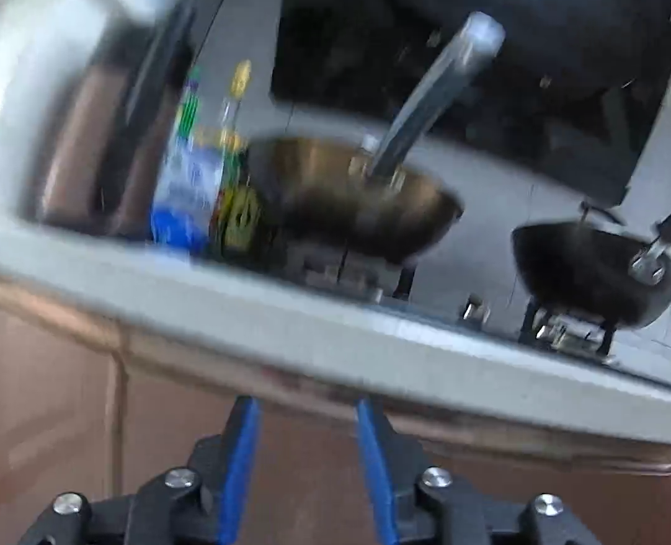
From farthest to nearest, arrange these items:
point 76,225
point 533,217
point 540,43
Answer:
1. point 533,217
2. point 540,43
3. point 76,225

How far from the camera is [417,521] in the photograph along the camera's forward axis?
68 mm

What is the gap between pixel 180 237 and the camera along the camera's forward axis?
49.5 cm

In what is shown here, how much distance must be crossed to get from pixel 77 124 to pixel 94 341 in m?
0.23

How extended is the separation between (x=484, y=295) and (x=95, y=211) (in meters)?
0.77

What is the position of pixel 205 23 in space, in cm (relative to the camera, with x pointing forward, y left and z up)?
(79.4, 31.9, 65.6)

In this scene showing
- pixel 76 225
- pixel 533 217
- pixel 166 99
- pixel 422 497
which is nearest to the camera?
pixel 422 497

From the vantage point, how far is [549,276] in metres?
0.50

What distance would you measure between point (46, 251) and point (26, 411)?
0.17 m

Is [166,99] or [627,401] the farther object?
[166,99]

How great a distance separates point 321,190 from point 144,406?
30.8 centimetres

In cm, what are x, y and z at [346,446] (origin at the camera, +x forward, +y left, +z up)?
(25.5, -0.9, -12.5)

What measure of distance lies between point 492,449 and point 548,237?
1.148 ft

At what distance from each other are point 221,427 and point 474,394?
0.19 m

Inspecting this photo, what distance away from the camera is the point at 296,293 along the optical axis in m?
0.26

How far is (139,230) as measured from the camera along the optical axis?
38.3cm

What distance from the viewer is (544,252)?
0.50 metres

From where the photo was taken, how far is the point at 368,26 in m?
0.65

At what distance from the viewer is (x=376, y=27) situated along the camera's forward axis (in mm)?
647

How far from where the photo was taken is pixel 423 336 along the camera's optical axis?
0.817 ft

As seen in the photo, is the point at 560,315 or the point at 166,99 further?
the point at 560,315

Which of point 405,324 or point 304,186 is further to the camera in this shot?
point 304,186

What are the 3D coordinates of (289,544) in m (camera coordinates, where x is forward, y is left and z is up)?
(0.258, 0.035, -0.226)
